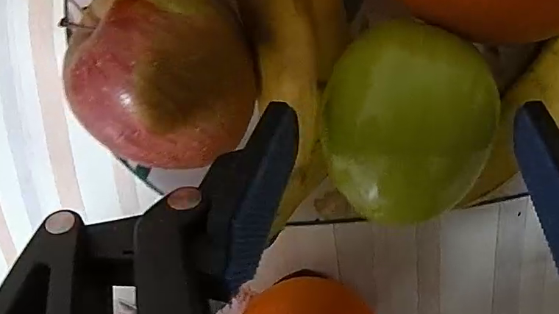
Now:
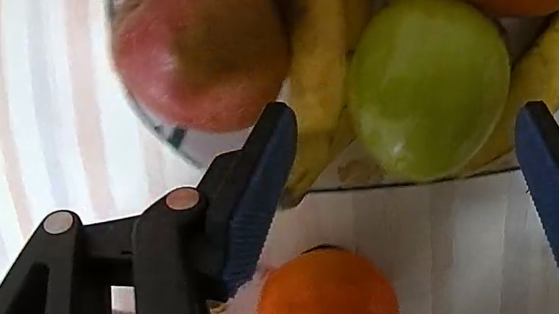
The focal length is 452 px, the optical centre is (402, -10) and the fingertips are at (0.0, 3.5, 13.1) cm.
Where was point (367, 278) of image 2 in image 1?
[349, 305]
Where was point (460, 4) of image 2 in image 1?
[443, 33]
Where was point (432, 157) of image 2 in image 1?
[417, 205]
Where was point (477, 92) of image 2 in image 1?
[464, 124]
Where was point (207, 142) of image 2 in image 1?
[173, 177]
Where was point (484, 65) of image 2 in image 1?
[471, 95]
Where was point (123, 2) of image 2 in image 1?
[76, 29]
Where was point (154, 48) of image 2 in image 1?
[105, 85]
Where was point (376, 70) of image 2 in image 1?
[349, 107]
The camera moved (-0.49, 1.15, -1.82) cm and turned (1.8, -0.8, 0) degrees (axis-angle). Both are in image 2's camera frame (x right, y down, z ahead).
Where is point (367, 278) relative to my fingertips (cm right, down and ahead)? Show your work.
Same point in image 1: (349, 305)
Lens distortion: too large to triangulate
Depth by eye ≈ 16.7 cm
Right of the camera ≈ -1.5 cm
Down from the camera ≈ 12.5 cm
Offset = (right, down, depth) - fingertips = (-1.5, 12.5, 16.7) - (0.0, 3.5, 13.1) = (-1.5, 9.0, 3.6) cm
Between the fingers? no
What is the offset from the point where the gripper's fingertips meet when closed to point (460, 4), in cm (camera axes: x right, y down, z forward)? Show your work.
Same point in image 1: (443, 33)
Lens distortion: small
With the camera's turn undone = (443, 33) rotated by (-1.8, 0.8, 0) degrees = (450, 47)
Disparity in y = 47 - 4 = 43 px
Pixels from centre = 47 - (-10) = 57 px
Depth = (focal length × move down - pixels from centre × move ahead) / disparity = (452 × 1.15 - 57 × (-1.82)) / 43 = (519.8 - (-103.74)) / 43 = 623.54 / 43 = 14.5 cm
Right of the camera = (x - centre x) × depth / focal length = (460 - 402) × 14.5 / 452 = 1.9 cm
Down from the camera = (y - centre y) × depth / focal length = (4 - (-10)) × 14.5 / 452 = 0.4 cm
Offset = (right, down, depth) - fingertips = (1.9, 0.4, 14.5) - (0.0, 3.5, 13.1) = (1.9, -3.1, 1.4) cm
Between the fingers? no
